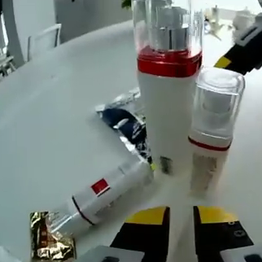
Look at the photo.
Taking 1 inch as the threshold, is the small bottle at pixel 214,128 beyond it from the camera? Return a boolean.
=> true
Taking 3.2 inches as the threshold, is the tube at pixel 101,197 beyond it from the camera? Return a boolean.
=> true
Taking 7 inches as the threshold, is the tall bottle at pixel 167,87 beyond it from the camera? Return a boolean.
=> false
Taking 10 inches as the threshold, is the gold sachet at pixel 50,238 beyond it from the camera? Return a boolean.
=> false
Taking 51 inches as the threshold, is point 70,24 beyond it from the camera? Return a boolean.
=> true
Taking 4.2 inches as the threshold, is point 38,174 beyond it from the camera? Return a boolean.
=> true
